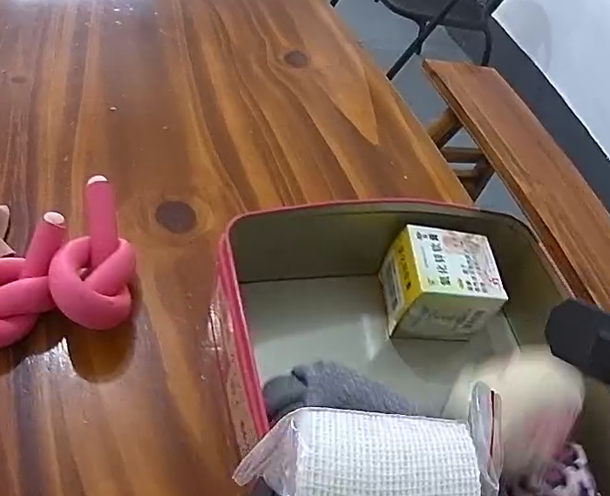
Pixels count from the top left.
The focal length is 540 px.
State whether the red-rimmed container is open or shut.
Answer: Open at the top
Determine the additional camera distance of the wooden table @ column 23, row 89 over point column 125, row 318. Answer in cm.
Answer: 11.1
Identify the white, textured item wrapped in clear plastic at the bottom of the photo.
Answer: It looks like a roll of white woven bandage or gauze in a clear wrapper.
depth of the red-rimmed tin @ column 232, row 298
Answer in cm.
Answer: 20.1
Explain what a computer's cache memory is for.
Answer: Cache memory keeps frequently used data close to the processor so it can be accessed faster.
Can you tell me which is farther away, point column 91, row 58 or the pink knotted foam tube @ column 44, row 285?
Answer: point column 91, row 58
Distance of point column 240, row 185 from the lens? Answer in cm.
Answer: 32.7
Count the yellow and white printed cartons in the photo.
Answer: There is one yellow and white printed carton.
